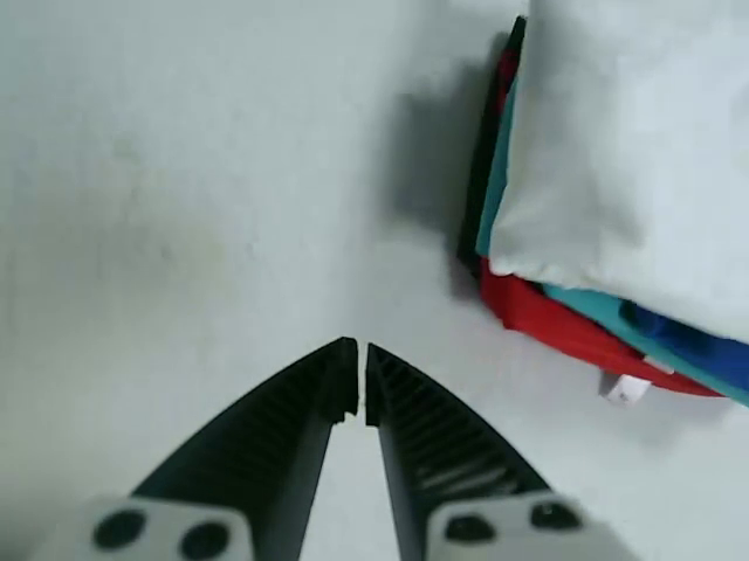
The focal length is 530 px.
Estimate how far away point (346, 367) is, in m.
0.128
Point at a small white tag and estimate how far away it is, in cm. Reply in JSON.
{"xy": [630, 388], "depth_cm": 25.2}
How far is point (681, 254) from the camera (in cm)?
16.7
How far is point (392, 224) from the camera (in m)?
0.255
